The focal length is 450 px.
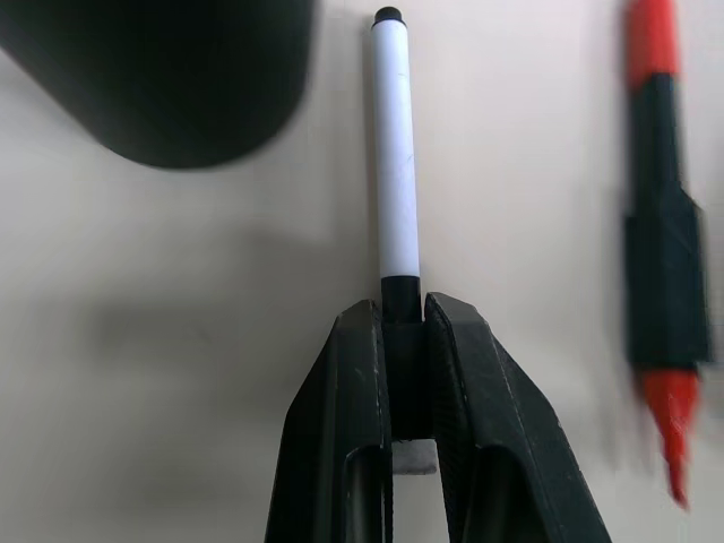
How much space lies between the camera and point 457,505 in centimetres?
6.4

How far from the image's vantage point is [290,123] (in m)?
0.108

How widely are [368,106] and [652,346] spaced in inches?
3.57

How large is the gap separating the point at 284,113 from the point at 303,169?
0.52 inches

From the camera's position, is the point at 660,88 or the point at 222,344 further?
the point at 660,88

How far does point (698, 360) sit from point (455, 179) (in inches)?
2.81

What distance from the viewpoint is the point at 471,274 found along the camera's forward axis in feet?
0.345

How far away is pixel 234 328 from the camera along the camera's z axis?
0.096m

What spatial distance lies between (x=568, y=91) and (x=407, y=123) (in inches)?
2.06

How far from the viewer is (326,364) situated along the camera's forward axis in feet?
0.235

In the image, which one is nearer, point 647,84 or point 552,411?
point 552,411

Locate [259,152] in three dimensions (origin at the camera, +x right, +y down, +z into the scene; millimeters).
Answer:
(-25, -29, 106)

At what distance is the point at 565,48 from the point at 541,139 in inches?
1.23

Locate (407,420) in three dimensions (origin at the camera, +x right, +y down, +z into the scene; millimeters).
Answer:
(9, 28, 85)

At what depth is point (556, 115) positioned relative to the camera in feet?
0.395

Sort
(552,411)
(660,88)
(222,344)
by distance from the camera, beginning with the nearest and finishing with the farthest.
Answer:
(552,411), (222,344), (660,88)

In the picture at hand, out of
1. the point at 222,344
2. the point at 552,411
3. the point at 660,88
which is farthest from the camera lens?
the point at 660,88

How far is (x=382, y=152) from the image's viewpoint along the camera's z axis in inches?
4.03

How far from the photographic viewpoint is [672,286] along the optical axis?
4.24 inches

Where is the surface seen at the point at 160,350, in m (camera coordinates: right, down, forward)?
(-0.043, 0.016, 0.094)

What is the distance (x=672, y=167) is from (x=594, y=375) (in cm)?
5.9

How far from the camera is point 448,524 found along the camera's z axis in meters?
0.069
